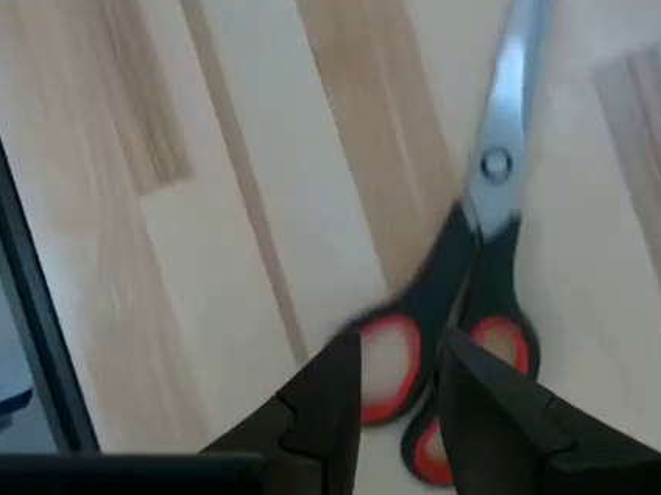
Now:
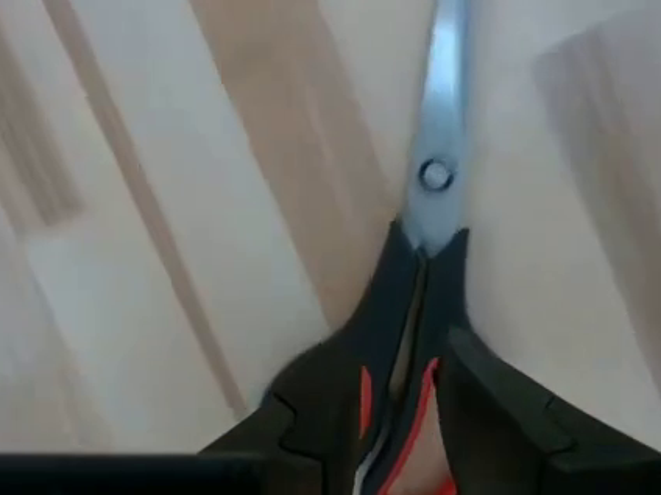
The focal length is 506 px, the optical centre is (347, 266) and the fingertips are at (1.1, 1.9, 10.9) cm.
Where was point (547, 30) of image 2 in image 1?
[611, 41]
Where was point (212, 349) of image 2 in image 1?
[285, 304]
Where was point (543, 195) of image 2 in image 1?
[592, 193]
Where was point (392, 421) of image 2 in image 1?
[434, 383]
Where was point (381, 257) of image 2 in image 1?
[440, 233]
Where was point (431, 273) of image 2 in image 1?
[482, 255]
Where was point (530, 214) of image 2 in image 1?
[579, 210]
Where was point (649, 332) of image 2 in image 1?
out of view
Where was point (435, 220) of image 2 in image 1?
[492, 205]
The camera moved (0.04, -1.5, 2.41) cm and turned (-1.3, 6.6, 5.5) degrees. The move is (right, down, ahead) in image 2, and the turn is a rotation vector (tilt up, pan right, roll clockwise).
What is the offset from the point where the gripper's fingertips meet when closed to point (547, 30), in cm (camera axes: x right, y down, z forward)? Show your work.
In image 1: (611, 41)
Lens distortion: small
Corrected for the turn = (611, 41) rotated by (1.3, -6.6, -5.5) degrees = (521, 18)
Parallax in x = 521 − 547 = -26 px
Pixels from centre = 521 − 347 = 174 px
Depth = (focal length × move right − pixels from centre × move ahead) / parallax = (506 × 0.04 − 174 × 2.41) / (-26) = (20.24 − 419.34) / (-26) = -399.1 / (-26) = 15.4 cm
Right of the camera = (x − centre x) × depth / focal length = (547 − 347) × 15.4 / 506 = 6.1 cm
Down from the camera = (y − centre y) × depth / focal length = (30 − 266) × 15.4 / 506 = -7.2 cm
From the fingertips = (right, down, depth) − fingertips = (6.1, -7.2, 15.4) − (1.1, 1.9, 10.9) = (5.0, -9.1, 4.5) cm
Would closing now pinch that exact spot? no
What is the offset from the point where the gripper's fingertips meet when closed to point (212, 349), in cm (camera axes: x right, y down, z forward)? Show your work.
In image 1: (285, 304)
Lens distortion: small
Corrected for the turn = (285, 304) rotated by (1.3, -6.6, -5.5) degrees = (228, 302)
Parallax in y = 302 − 349 = -47 px
Pixels from centre = 302 − 266 = 36 px
Depth = (focal length × move down − pixels from centre × move ahead) / parallax = (506 × (-1.5) − 36 × 2.41) / (-47) = (-759 − 86.76) / (-47) = -845.76 / (-47) = 18.0 cm
Right of the camera = (x − centre x) × depth / focal length = (212 − 347) × 18.0 / 506 = -4.8 cm
Down from the camera = (y − centre y) × depth / focal length = (349 − 266) × 18.0 / 506 = 3.0 cm
From the fingertips = (right, down, depth) − fingertips = (-4.8, 3.0, 18.0) − (1.1, 1.9, 10.9) = (-5.9, 1.1, 7.1) cm
Would closing now pinch that exact spot? no
